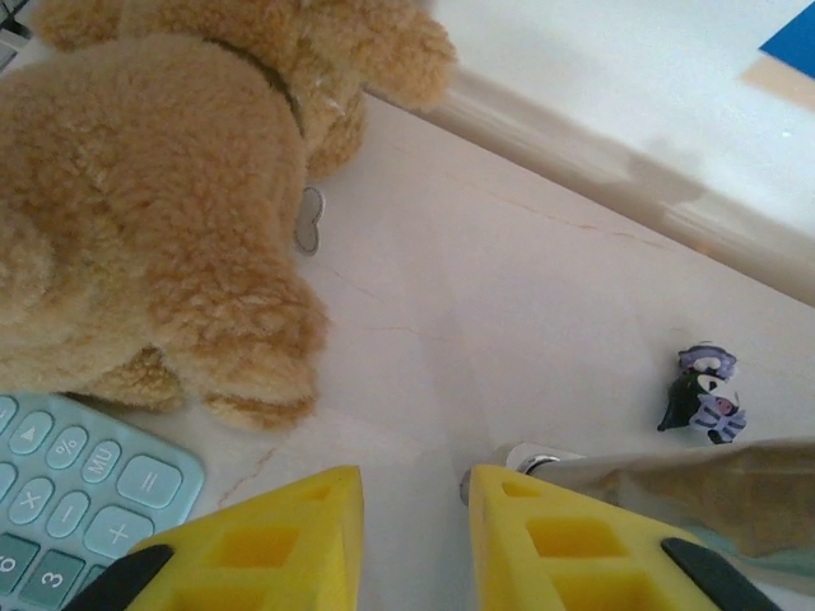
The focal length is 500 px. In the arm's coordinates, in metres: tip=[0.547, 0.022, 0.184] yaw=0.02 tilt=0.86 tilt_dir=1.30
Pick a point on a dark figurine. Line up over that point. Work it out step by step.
Dark figurine: pixel (703, 400)
Going straight down, the gripper lands at: (311, 494)
Error right in the picture ≈ 0.211 m
Error up in the picture ≈ 0.048 m
Picture right, in the arm's axes = (cos(yaw), sin(yaw)) = (cos(0.02), sin(0.02)) = (1.000, 0.020)
Picture up, in the arm's axes = (-sin(yaw), cos(yaw)) = (-0.020, 1.000)
Move = error right * picture right + error up * picture up = 0.211 * (1.000, 0.020) + 0.048 * (-0.020, 1.000) = (0.210, 0.052) m
New position = tip + move = (0.547, 0.022) + (0.210, 0.052) = (0.757, 0.074) m
Distance to move = sqrt(0.210^2 + 0.052^2) = 0.216 m
Lined up before the move (within 0.02 m)? 0.216 >= 0.02, so no
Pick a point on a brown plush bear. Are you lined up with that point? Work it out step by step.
Brown plush bear: pixel (162, 145)
Going straight down, the gripper lands at: (311, 494)
Error right in the picture ≈ -0.063 m
Error up in the picture ≈ 0.094 m
Picture right, in the arm's axes = (cos(yaw), sin(yaw)) = (cos(0.02), sin(0.02)) = (1.000, 0.020)
Picture up, in the arm's axes = (-sin(yaw), cos(yaw)) = (-0.020, 1.000)
Move = error right * picture right + error up * picture up = -0.063 * (1.000, 0.020) + 0.094 * (-0.020, 1.000) = (-0.065, 0.093) m
New position = tip + move = (0.547, 0.022) + (-0.065, 0.093) = (0.482, 0.115) m
Distance to move = sqrt((-0.065)^2 + 0.093^2) = 0.113 m
Lined up (within 0.02 m)? 0.113 >= 0.02, so no
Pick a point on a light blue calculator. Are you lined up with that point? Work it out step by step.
Light blue calculator: pixel (92, 484)
Going straight down, the gripper lands at: (311, 494)
Error right in the picture ≈ -0.091 m
Error up in the picture ≈ 0.005 m
Picture right, in the arm's axes = (cos(yaw), sin(yaw)) = (cos(0.02), sin(0.02)) = (1.000, 0.020)
Picture up, in the arm's axes = (-sin(yaw), cos(yaw)) = (-0.020, 1.000)
Move = error right * picture right + error up * picture up = -0.091 * (1.000, 0.020) + 0.005 * (-0.020, 1.000) = (-0.091, 0.003) m
New position = tip + move = (0.547, 0.022) + (-0.091, 0.003) = (0.456, 0.025) m
Distance to move = sqrt((-0.091)^2 + 0.003^2) = 0.091 m
Lined up (within 0.02 m)? 0.091 >= 0.02, so no
